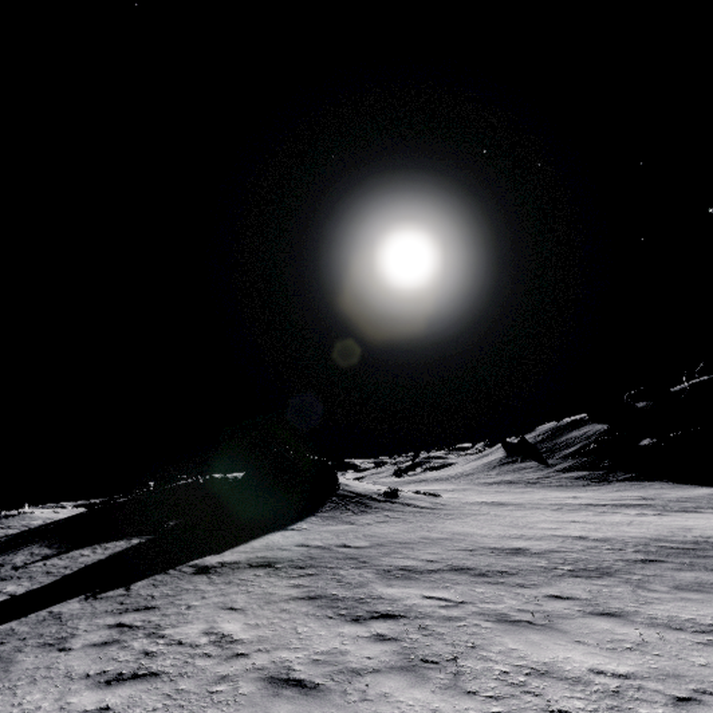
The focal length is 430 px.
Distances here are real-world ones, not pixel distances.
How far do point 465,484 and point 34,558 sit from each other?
45751 millimetres

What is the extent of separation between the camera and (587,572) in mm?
10552

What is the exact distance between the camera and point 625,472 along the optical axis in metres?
43.7

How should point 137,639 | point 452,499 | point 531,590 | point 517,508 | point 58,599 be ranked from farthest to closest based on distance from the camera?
point 452,499 → point 517,508 → point 58,599 → point 531,590 → point 137,639

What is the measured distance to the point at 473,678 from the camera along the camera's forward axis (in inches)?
215

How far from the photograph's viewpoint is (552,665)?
5729mm

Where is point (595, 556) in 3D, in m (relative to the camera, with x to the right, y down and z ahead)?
(6.66, 5.72, 12.22)

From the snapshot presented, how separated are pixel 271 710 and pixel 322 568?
740 cm

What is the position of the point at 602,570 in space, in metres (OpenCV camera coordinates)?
(6.04, 5.37, 10.76)

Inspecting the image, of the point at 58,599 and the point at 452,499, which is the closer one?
the point at 58,599

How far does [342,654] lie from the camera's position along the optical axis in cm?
636

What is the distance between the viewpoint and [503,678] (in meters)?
5.44

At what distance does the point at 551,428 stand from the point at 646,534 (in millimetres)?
69771

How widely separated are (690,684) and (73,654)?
9364 millimetres

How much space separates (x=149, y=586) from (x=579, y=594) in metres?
11.1

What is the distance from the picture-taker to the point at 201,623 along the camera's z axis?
811cm

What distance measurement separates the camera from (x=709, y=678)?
5.33 m

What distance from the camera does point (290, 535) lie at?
17496mm

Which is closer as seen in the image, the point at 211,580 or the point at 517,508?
the point at 211,580

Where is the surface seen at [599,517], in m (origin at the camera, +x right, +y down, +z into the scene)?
(11.57, 7.91, 21.00)

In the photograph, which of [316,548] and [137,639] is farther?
[316,548]

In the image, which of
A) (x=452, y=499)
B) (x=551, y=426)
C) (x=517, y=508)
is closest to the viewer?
(x=517, y=508)

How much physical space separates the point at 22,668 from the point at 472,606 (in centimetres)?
813
